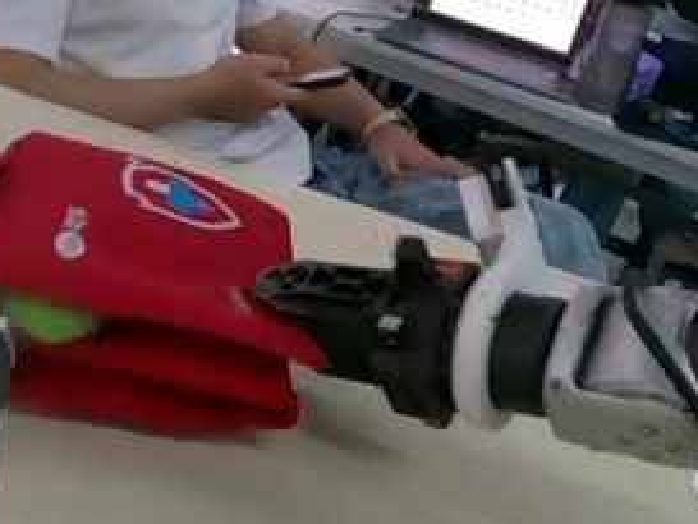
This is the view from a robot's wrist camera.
Work out how far the spot at pixel x=185, y=210 is from the camera's viewpoint. Report lengths in millimetres. Just the number.
444
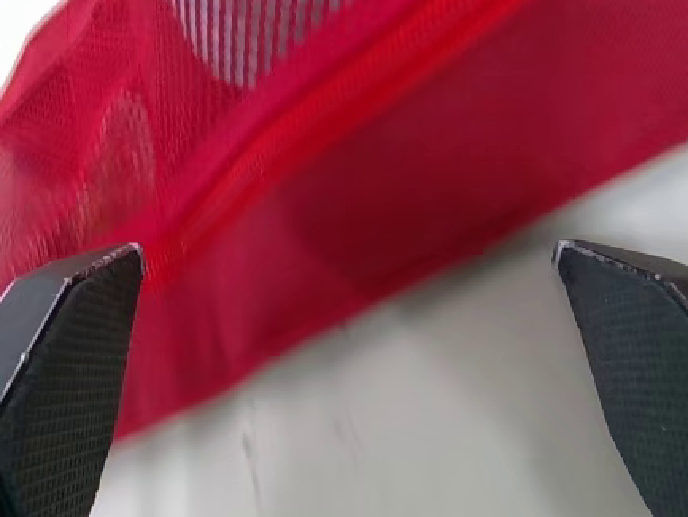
Work out how far the spot at pixel x=599, y=357 is from the camera's viewpoint. Report lengths in millimetres. Just the number.
91
